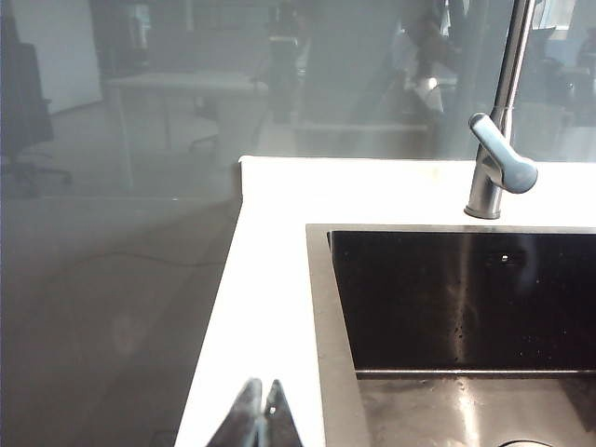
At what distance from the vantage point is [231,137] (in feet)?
1.990

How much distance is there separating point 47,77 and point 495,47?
1.988ft

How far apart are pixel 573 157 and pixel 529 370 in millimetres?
321

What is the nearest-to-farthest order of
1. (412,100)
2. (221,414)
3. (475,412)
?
(221,414) < (475,412) < (412,100)

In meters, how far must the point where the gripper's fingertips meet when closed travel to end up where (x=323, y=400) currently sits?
0.169

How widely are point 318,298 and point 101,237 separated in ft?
1.417

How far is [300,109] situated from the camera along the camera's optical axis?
1.970 ft

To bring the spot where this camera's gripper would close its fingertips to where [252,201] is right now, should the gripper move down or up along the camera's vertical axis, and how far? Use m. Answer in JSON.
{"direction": "up", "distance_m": 0.071}

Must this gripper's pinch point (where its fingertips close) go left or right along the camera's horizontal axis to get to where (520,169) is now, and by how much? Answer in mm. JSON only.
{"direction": "right", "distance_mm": 252}

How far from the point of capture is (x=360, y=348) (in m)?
0.556

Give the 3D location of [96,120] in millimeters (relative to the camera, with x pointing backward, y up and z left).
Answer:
(-584, 143, 288)

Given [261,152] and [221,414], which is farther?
[261,152]

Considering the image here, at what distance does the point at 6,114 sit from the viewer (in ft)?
1.879

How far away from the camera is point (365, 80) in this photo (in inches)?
23.32

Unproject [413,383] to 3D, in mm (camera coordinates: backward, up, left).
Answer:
(-557, -208, -140)

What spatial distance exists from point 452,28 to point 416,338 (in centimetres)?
41.8

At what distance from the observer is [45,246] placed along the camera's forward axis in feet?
2.102

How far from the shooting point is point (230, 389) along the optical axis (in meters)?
0.259

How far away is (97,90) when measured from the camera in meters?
0.571

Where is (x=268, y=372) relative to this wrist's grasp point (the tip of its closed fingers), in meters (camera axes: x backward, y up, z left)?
(-0.179, -0.058, 0.015)

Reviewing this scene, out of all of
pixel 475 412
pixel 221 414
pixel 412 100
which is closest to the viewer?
pixel 221 414

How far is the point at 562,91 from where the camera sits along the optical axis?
0.605 m

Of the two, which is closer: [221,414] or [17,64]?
[221,414]

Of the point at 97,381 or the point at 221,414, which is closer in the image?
the point at 221,414

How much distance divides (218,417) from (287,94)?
0.458 metres

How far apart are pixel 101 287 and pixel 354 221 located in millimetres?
418

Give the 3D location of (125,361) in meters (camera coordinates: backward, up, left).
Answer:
(-0.721, -0.233, 0.306)
